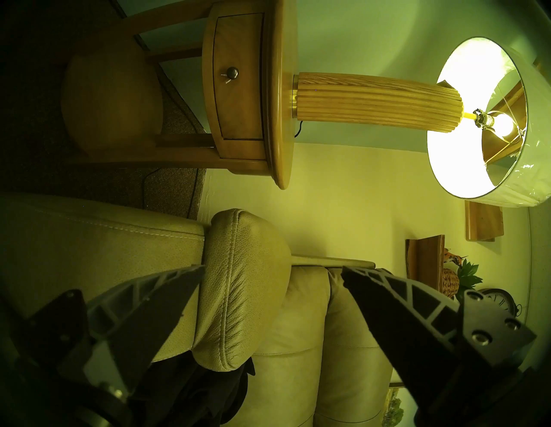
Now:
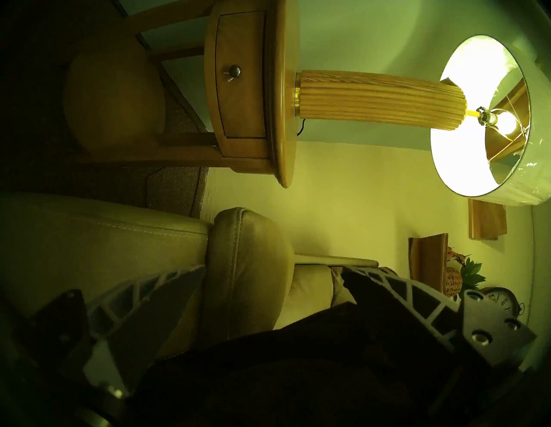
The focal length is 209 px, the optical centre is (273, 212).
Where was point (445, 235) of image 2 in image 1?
[442, 237]
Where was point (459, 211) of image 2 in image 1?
[456, 213]
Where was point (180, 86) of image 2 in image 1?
[178, 87]
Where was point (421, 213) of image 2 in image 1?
[418, 215]
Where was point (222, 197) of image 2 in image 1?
[219, 198]
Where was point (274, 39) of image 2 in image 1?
[272, 42]
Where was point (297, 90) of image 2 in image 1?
[294, 92]
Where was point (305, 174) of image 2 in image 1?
[303, 175]
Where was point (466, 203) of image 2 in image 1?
[463, 205]
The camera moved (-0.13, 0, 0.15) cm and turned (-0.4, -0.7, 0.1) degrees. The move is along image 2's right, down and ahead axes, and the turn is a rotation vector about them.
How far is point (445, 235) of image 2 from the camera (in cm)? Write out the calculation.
Match in image 1: (442, 237)
Lens distortion: too large to triangulate
Depth by eye: about 94.4 cm
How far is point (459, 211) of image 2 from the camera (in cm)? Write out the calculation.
Match in image 1: (456, 213)
Lens distortion: too large to triangulate
Depth by eye: about 119.6 cm
